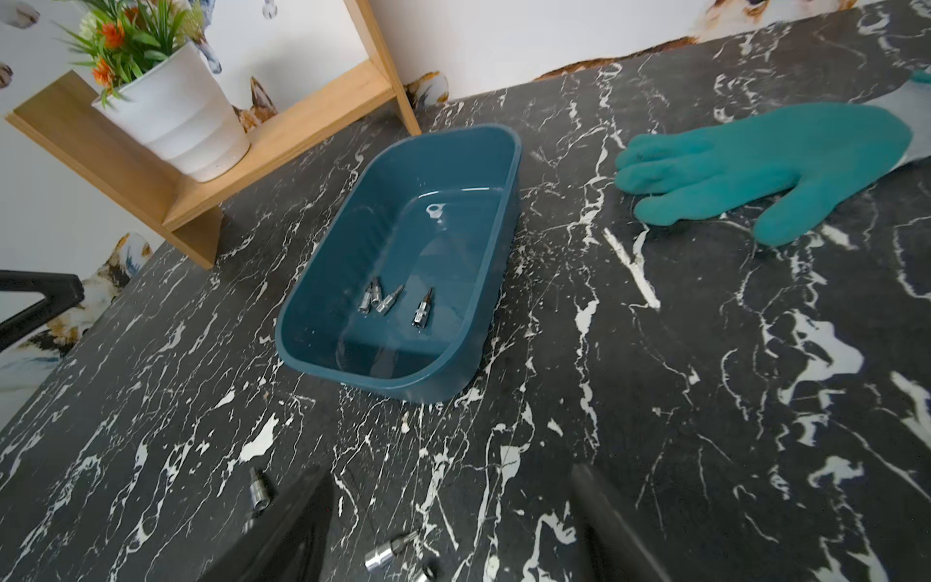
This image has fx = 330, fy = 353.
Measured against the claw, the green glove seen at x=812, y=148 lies right.
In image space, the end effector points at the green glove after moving up.
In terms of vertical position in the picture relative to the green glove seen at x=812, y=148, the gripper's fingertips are further down.
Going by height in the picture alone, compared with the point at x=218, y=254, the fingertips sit lower.
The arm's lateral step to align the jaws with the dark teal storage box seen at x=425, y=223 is 3.3 centimeters to the left.
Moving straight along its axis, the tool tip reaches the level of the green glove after 19.0 centimeters.
